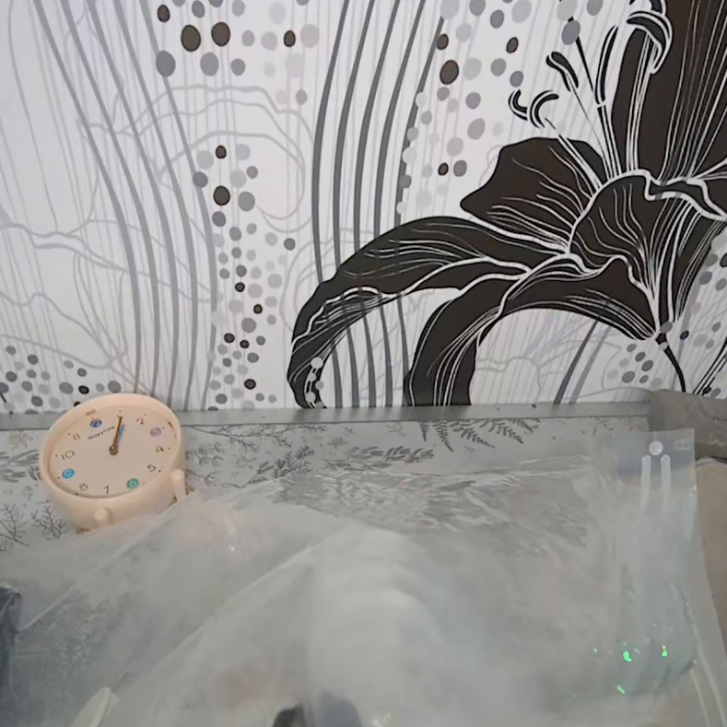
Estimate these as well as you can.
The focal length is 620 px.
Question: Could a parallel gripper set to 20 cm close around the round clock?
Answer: Yes

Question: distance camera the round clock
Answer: Roughly 56.2 cm.

